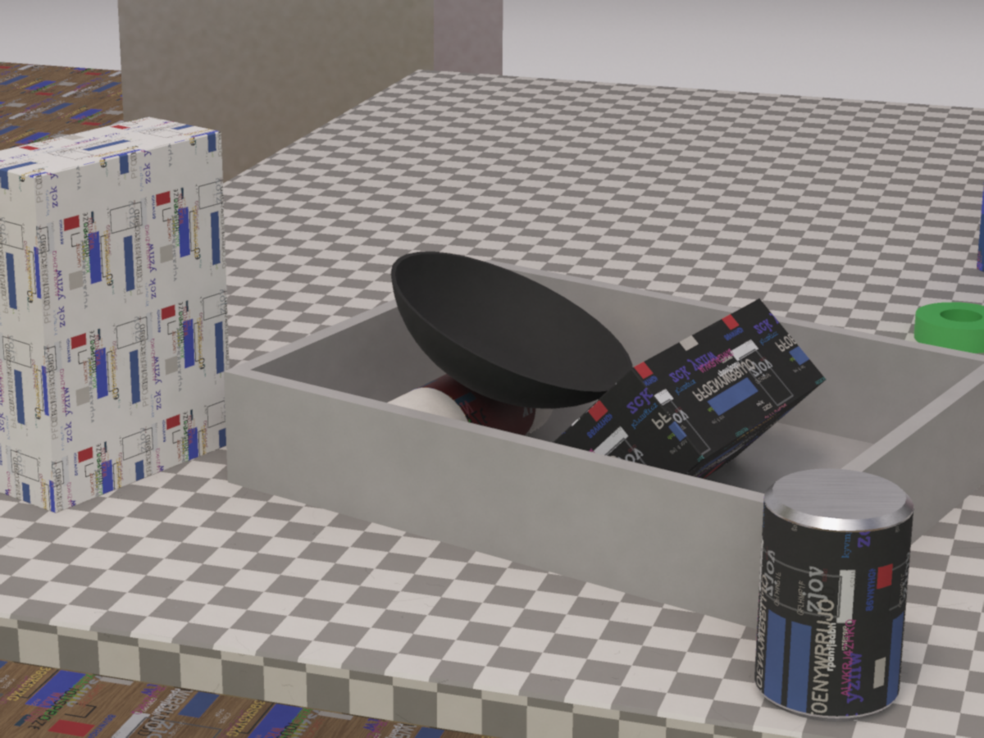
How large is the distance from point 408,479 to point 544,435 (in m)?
0.181

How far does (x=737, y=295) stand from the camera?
5.754ft

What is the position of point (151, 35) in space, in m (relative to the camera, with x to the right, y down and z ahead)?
(-0.461, -0.451, 2.909)

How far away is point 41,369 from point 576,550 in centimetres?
34.1

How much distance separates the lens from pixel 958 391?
1.319 m

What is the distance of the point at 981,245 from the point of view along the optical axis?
181.8 centimetres

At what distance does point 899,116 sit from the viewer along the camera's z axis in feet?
7.830

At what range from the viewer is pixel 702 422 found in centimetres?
124.3

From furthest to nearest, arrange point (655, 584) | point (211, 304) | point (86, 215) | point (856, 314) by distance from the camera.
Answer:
point (856, 314) → point (211, 304) → point (86, 215) → point (655, 584)

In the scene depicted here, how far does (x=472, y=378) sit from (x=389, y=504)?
3.61 inches

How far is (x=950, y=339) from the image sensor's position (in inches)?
63.73

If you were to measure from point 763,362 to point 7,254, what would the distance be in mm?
462

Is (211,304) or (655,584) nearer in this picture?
(655,584)

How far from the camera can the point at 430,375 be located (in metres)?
1.524

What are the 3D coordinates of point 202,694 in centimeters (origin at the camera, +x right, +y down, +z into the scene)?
(-36.4, 41.1, 271.0)

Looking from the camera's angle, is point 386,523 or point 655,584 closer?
point 655,584

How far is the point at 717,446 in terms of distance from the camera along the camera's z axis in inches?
48.74
